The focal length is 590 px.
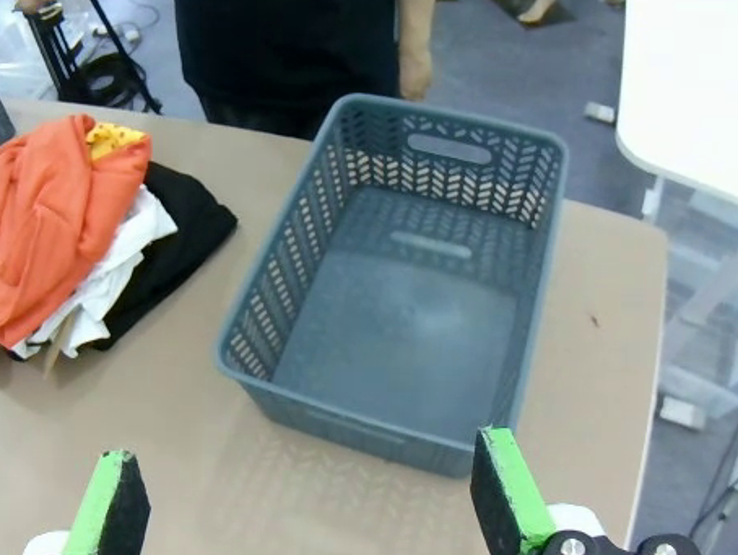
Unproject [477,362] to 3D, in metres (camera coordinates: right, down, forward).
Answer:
(0.100, 0.077, 0.540)

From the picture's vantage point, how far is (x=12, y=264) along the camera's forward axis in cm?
49.1

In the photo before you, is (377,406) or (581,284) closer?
(377,406)

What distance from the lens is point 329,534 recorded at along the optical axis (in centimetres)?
46.6

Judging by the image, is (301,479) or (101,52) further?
(101,52)

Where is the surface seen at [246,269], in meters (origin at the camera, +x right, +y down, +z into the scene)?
(-0.127, -0.009, 0.607)

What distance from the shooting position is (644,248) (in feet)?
1.984

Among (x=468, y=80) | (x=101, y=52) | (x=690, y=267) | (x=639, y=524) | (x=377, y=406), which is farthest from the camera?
(x=101, y=52)

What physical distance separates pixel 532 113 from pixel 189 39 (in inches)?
56.36

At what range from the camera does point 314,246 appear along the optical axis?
22.65 inches

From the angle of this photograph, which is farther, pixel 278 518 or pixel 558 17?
pixel 558 17

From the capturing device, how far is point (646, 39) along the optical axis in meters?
0.813

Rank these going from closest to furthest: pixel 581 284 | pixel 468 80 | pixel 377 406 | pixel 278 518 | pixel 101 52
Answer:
pixel 278 518, pixel 377 406, pixel 581 284, pixel 468 80, pixel 101 52

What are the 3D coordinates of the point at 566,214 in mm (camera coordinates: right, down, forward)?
(217, -70, 628)

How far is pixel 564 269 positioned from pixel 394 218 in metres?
0.187

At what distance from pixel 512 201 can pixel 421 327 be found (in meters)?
0.163

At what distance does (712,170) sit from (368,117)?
1.481 ft

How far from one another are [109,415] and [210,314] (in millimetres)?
143

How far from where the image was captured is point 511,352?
529mm

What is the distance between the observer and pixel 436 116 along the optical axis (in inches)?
21.39

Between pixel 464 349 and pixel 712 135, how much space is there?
48.3 cm

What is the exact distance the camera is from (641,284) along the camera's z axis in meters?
0.581

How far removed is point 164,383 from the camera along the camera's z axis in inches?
21.38
